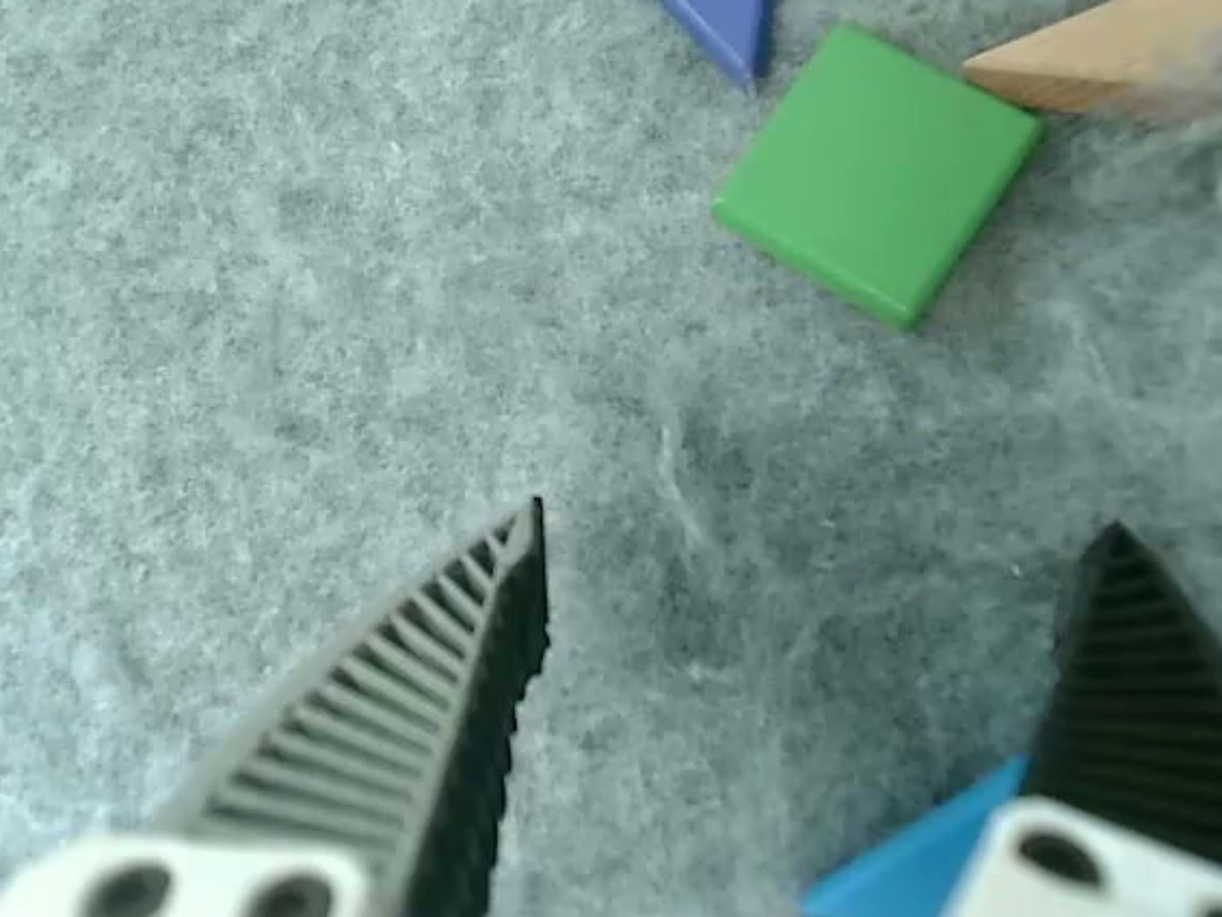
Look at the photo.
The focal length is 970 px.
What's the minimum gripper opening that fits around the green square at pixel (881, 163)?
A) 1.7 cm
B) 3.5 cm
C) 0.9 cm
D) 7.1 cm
B
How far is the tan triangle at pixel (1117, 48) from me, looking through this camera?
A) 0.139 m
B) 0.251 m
A
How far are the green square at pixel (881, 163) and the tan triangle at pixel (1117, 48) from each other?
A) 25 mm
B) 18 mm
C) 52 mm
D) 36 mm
D
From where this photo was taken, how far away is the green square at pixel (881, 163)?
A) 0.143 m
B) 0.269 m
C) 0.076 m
A
